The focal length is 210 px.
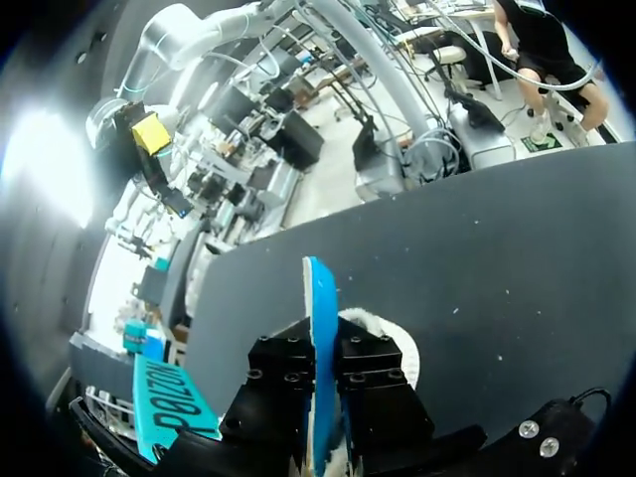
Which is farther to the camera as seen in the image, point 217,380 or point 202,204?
point 202,204

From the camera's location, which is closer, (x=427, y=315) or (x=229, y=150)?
(x=427, y=315)

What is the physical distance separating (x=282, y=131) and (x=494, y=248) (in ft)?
6.722

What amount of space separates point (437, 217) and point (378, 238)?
67 mm

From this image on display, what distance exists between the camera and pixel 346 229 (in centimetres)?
25.5

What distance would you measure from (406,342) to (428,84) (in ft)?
7.802

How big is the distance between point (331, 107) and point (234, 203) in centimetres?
206.1

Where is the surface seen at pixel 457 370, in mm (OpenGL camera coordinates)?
(96, -90, -108)

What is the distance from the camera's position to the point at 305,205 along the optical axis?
6.006 ft

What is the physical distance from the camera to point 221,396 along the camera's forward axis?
265mm

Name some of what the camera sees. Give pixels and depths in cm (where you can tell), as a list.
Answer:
- blue insole (320, 329): 9.0 cm
- shoe (399, 343)
- teal shoebox (174, 411)
- black table (497, 258): 12.3 cm

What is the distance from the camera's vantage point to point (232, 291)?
39.3 centimetres

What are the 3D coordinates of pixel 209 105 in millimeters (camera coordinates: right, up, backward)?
(-3238, 3914, -4336)

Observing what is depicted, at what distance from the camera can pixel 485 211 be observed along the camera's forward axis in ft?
0.474

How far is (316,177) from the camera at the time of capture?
1.955 meters

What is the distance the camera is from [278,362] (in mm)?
72

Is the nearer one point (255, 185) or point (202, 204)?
point (255, 185)

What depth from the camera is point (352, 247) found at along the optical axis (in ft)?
0.767
